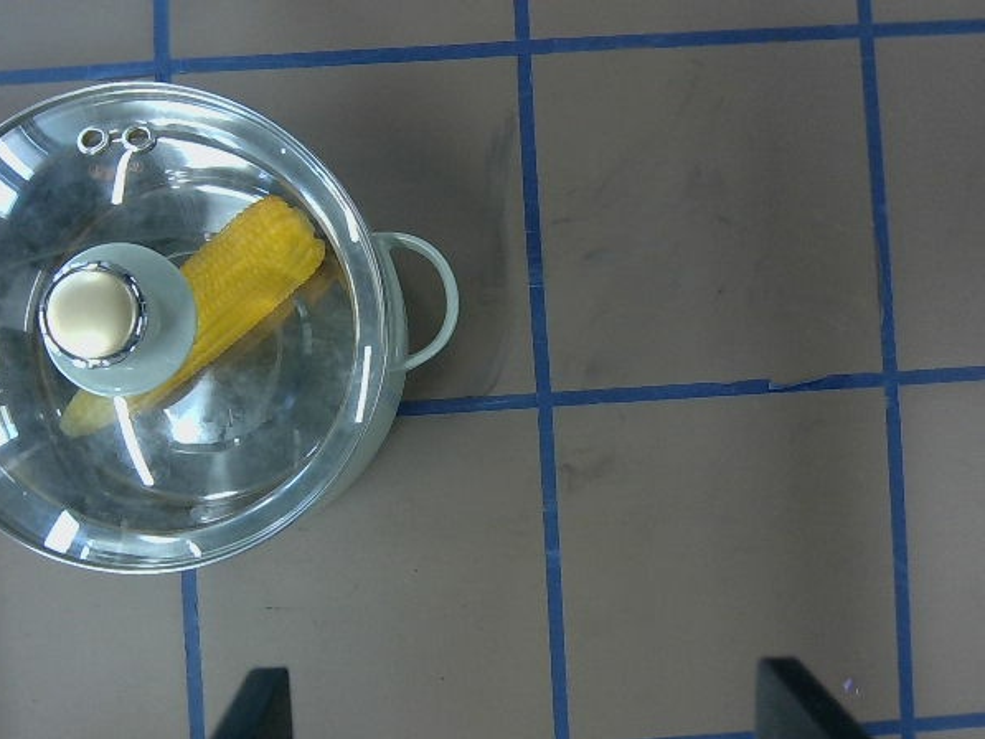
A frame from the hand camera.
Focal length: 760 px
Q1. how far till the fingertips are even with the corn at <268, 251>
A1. The corn at <268, 251>: 26.8 cm.

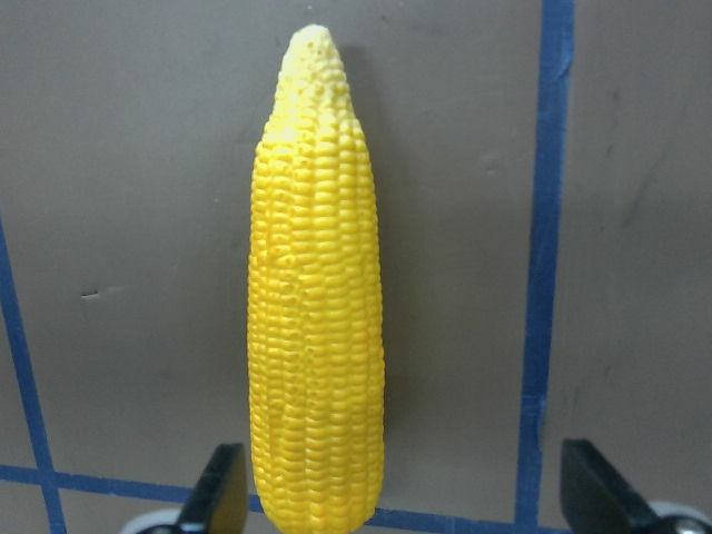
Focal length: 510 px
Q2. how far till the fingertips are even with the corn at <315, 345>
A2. The corn at <315, 345>: 1.1 cm.

